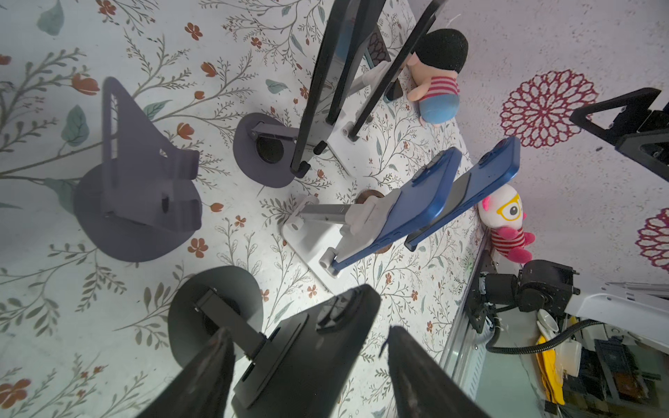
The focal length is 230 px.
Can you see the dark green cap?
nope
Compute the displacement from the fingertips to the empty purple stand located at [138, 173] in the end-effector frame.
left 0.086 metres / up 0.050 metres / forward 0.050 metres
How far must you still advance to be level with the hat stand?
no hat stand in view
How much more forward travel do the fingers need to be level with the black stand located at [185, 326]?
about 0.074 metres
